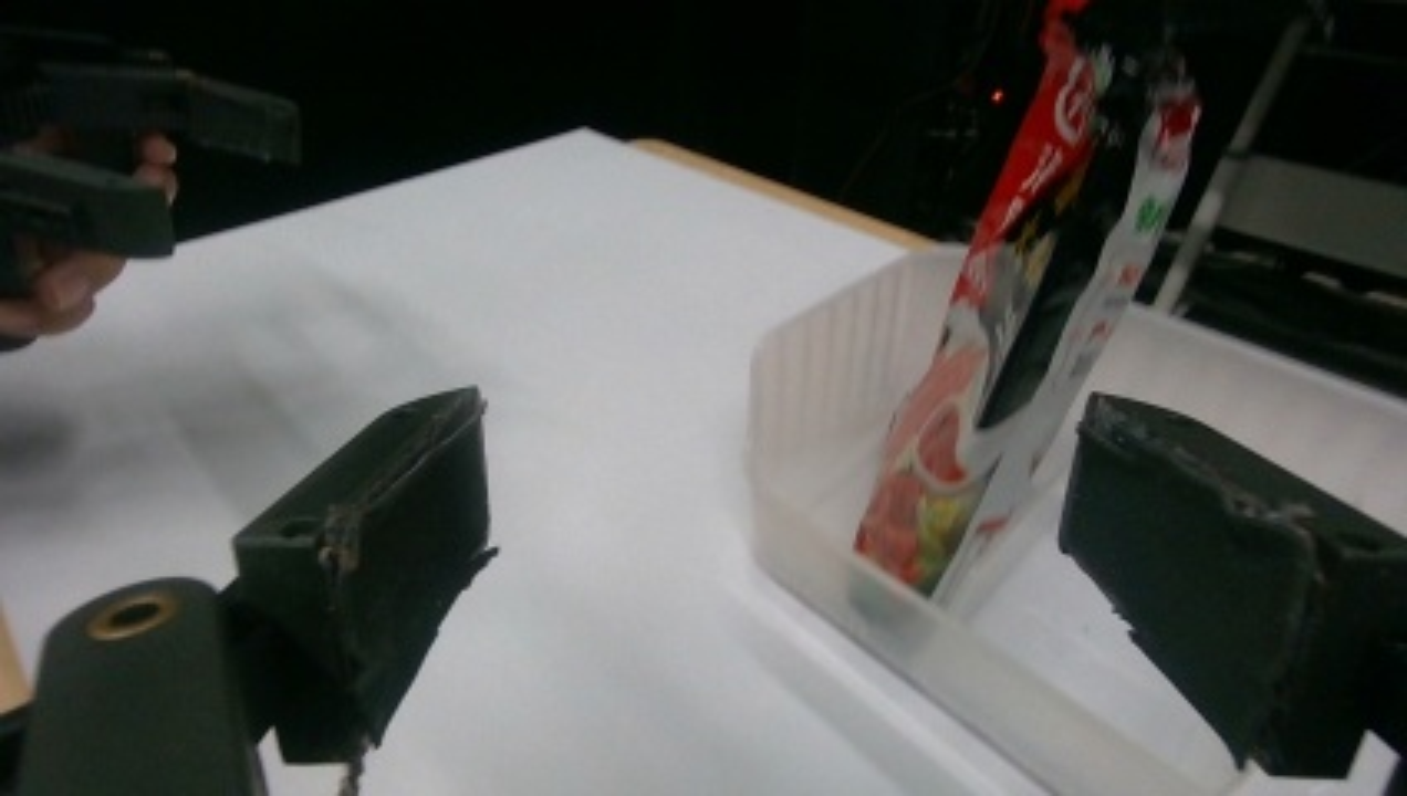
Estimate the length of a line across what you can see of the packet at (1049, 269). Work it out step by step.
Real size ≈ 15.2 cm
Endpoints: (926, 595), (1130, 55)
Size in the image = √((1130 - 926)² + (595 - 55)²) = 577 px
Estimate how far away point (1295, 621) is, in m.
0.062
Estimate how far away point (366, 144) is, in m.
1.088
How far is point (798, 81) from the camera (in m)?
1.408
